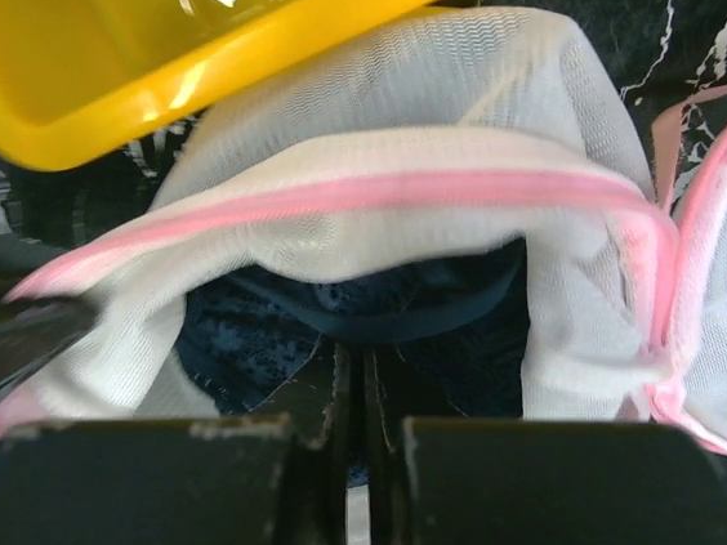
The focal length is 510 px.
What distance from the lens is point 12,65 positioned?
0.130 m

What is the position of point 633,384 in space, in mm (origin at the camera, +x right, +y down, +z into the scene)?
(67, 28, 125)

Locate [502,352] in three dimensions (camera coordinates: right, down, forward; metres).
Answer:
(0.037, 0.021, 0.136)

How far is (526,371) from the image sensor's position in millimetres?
128

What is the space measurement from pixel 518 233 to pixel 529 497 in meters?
0.080

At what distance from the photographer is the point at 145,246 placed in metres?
0.110

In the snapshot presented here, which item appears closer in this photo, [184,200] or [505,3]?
[184,200]

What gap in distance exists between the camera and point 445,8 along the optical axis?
0.117m

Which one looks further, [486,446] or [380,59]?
[380,59]

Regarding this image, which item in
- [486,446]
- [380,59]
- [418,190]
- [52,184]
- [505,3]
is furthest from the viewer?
[52,184]

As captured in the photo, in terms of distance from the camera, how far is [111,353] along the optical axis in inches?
5.10

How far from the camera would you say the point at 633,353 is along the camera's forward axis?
0.122 m

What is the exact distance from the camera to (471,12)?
0.114m

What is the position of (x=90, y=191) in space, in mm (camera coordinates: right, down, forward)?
(-108, -32, 199)

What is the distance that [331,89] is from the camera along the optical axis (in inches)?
4.67

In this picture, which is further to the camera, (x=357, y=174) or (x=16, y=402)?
(x=16, y=402)

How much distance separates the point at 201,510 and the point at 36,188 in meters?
0.212

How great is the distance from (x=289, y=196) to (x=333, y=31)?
1.61 inches

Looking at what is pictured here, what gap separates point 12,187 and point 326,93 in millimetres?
157

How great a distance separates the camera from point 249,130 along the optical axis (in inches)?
4.85

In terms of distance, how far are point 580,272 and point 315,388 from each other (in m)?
0.065

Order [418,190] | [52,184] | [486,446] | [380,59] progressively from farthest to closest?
[52,184], [380,59], [418,190], [486,446]

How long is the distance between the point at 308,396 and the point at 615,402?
0.084 meters
